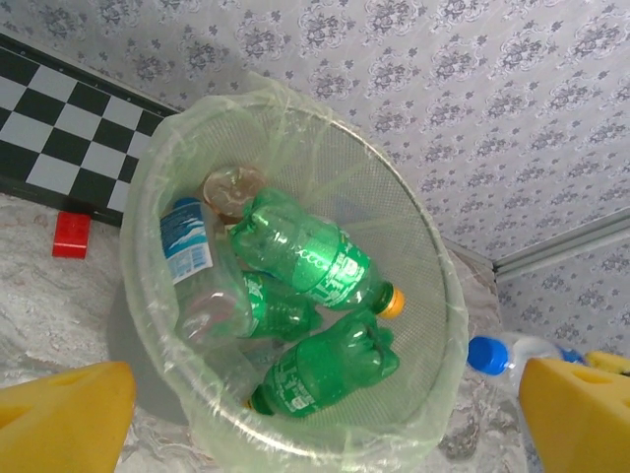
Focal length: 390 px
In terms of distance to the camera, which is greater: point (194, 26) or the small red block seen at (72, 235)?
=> point (194, 26)
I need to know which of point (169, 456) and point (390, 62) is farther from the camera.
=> point (390, 62)
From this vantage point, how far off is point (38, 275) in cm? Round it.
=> ~41 cm
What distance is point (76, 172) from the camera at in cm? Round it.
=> ~44 cm
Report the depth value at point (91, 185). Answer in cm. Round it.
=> ~44 cm
